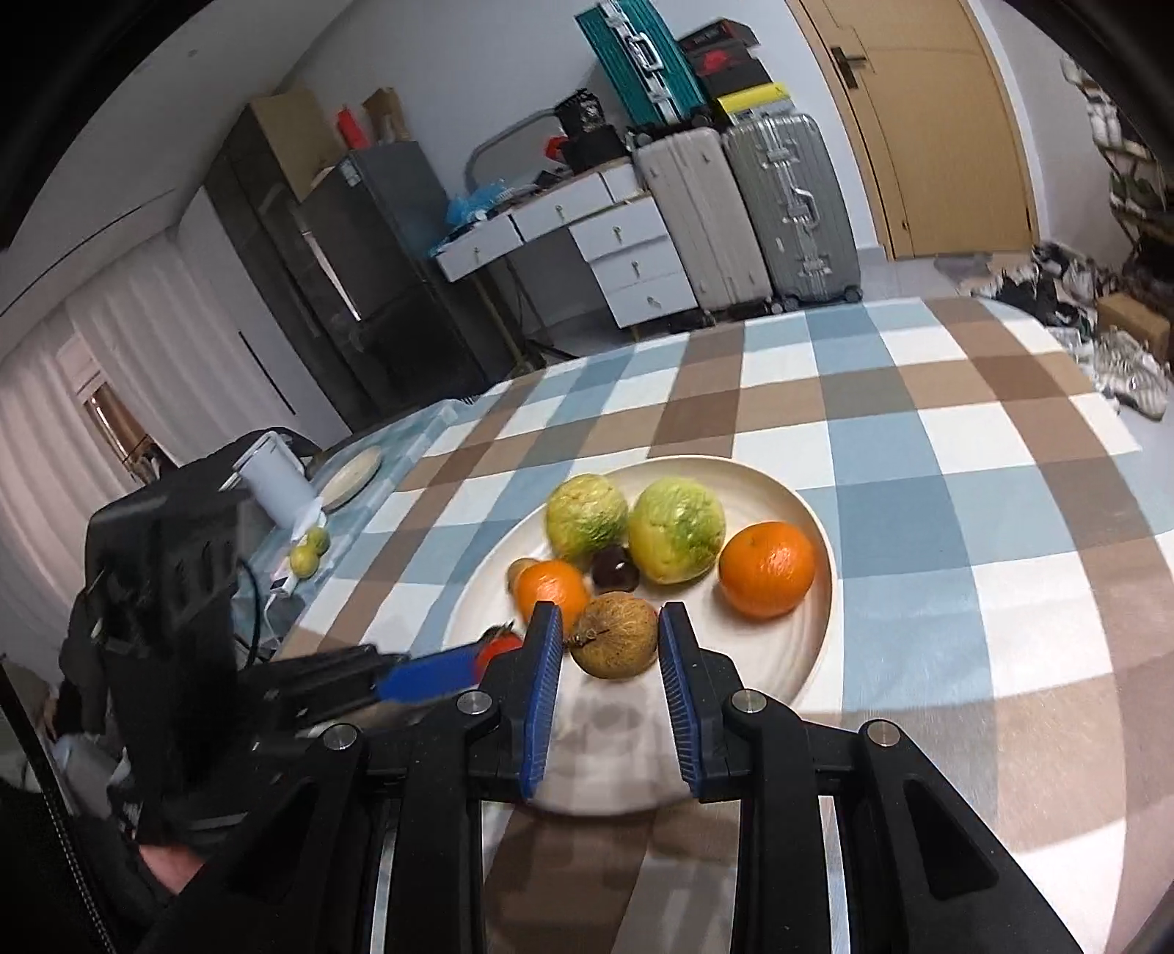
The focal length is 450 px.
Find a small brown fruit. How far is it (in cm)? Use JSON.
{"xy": [613, 637], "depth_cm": 12.1}
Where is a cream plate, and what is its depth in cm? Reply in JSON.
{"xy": [360, 468], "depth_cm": 88.2}
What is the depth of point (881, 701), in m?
0.139
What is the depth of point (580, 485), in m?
0.243
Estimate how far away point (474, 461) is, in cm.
45.2
